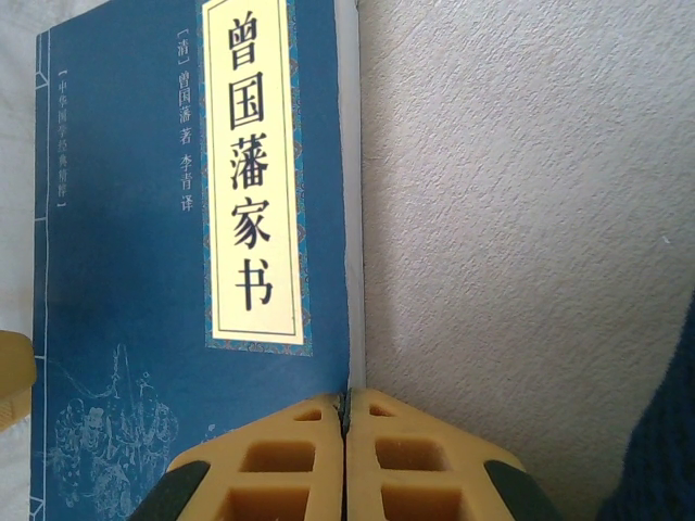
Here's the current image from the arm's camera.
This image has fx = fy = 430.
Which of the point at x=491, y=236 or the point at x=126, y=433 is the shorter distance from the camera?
the point at x=491, y=236

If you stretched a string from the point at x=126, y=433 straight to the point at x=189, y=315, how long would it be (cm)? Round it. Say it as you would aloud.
four centimetres

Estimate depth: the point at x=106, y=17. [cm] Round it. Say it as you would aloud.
thirteen centimetres

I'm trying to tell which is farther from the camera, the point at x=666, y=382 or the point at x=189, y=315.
the point at x=189, y=315

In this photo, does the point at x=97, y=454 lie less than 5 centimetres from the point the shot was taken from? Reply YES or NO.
NO

